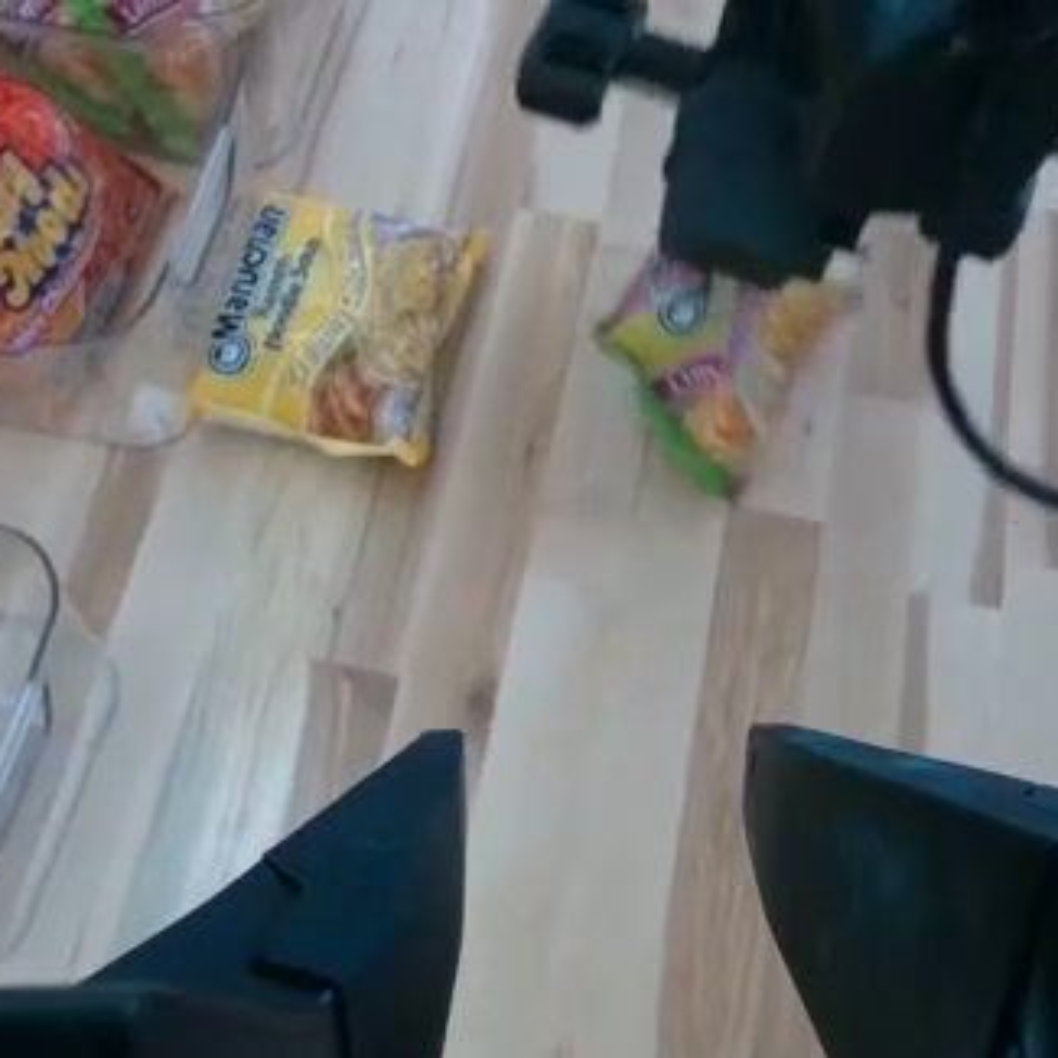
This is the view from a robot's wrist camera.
**In this photo, which edge of the yellow packet @ (349, 281) faces toward the red-orange packet @ (11, 226): right or left?**
Left

**Starting at the yellow packet @ (349, 281) in the picture, which horizontal direction leads away from the red-orange packet @ (11, 226), left or right?**
Right

